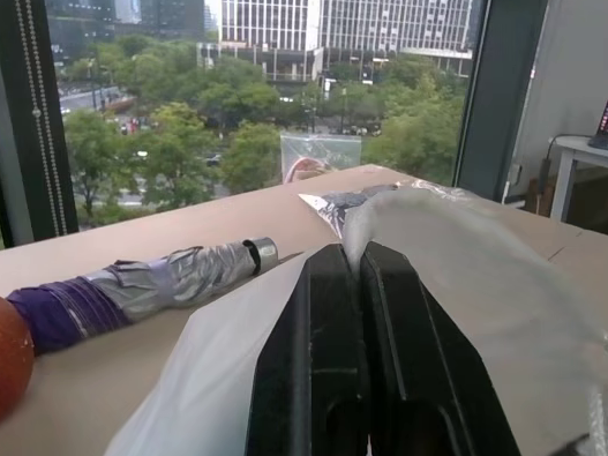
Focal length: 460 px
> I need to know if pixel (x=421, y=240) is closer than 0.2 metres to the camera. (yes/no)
yes
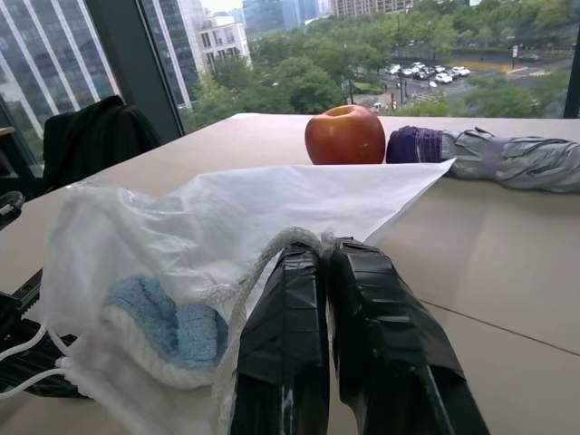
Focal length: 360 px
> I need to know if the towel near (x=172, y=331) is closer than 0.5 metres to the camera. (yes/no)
yes
